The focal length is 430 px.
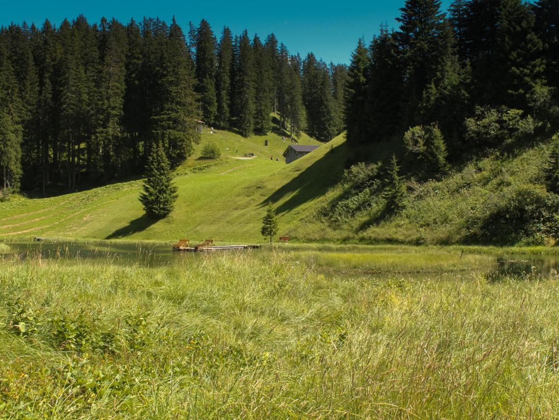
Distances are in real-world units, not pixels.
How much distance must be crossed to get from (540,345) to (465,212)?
99.8 ft

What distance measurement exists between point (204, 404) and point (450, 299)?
276 inches

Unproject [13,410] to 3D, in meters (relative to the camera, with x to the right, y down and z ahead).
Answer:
(-2.34, 1.76, 3.83)

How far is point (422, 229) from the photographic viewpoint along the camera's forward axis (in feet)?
112

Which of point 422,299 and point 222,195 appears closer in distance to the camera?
point 422,299

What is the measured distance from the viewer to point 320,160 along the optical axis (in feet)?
185

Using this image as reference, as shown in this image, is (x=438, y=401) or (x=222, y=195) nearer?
(x=438, y=401)

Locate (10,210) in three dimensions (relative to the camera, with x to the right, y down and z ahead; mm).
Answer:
(-40221, 146, 64924)

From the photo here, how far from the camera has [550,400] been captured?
3.61 m

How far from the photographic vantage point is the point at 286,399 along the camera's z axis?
384 cm

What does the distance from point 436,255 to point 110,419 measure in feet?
75.6

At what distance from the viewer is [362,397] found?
3.71 meters

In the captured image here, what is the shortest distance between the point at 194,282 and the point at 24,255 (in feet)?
54.5

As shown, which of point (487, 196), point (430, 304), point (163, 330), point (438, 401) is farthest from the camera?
point (487, 196)

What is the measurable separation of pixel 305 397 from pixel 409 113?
146ft

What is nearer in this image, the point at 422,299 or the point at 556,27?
the point at 422,299

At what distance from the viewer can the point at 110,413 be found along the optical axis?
3.94 metres

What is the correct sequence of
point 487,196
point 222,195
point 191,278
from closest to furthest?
point 191,278 → point 487,196 → point 222,195

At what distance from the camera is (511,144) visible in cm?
3729

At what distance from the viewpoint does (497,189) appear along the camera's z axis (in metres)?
34.1

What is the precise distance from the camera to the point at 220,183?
62315 millimetres

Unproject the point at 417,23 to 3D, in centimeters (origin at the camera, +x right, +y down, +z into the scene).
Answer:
(1448, -1953, 4527)

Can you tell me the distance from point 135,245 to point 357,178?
23296 millimetres
